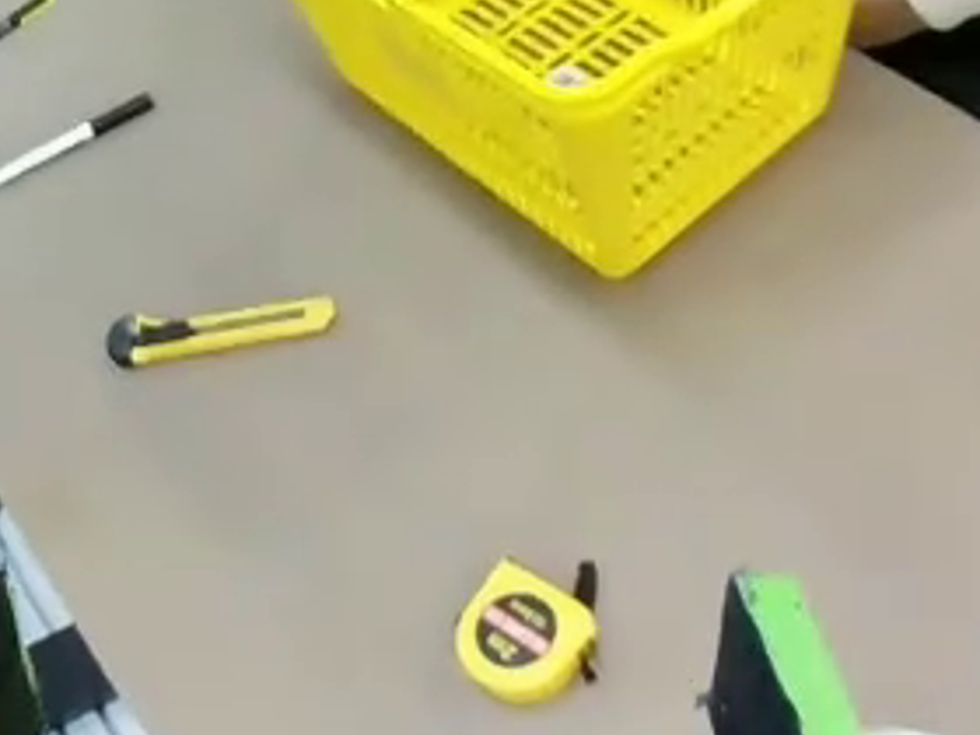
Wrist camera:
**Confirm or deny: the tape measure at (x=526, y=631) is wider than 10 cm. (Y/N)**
N.

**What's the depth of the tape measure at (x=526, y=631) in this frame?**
57.2 cm.

